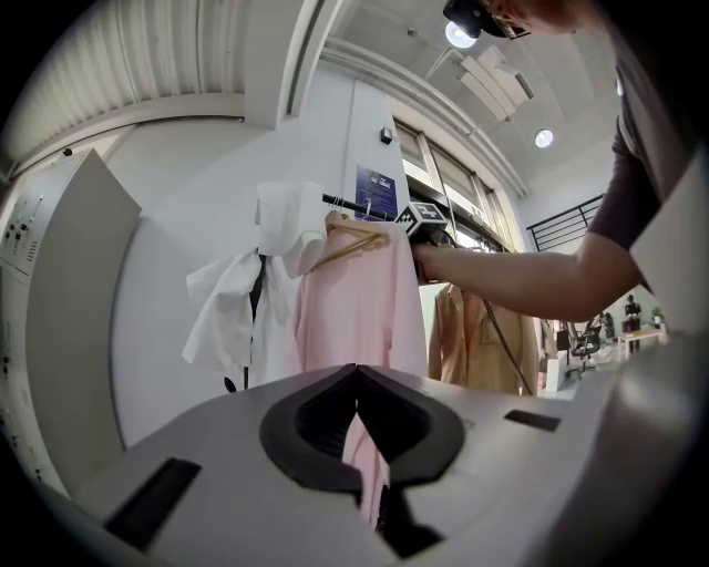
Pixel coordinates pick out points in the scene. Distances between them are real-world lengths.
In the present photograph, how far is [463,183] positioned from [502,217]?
1.18m

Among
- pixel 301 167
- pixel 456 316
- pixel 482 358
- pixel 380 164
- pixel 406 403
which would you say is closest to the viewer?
pixel 406 403

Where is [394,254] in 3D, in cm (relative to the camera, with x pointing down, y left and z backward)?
(-5.8, -8.0, -32.4)

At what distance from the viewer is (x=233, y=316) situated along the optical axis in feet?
0.93

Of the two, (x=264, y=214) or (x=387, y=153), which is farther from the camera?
(x=387, y=153)

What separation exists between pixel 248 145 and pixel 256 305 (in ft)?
3.61

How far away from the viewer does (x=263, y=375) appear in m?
0.29

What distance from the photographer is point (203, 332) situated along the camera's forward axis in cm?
22.2

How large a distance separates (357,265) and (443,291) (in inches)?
26.66

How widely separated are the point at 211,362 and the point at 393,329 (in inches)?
13.17

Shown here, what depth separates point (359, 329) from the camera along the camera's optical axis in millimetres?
354

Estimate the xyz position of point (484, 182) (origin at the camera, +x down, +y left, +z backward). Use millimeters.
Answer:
(-2268, -2908, -2851)

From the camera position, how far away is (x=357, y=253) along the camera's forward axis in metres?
0.40

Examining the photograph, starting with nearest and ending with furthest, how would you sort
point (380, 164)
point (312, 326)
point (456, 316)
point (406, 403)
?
point (406, 403)
point (312, 326)
point (456, 316)
point (380, 164)

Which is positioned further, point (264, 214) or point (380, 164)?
point (380, 164)

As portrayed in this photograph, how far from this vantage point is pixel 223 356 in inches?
9.91

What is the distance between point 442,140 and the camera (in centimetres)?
238.9

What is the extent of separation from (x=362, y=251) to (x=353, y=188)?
0.76m

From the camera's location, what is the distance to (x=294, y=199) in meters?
0.40

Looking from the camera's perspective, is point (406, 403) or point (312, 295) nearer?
point (406, 403)

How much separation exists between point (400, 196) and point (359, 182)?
318mm

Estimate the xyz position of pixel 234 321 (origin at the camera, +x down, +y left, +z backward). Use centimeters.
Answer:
(7.6, 23.8, -28.7)

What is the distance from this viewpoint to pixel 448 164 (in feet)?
8.30
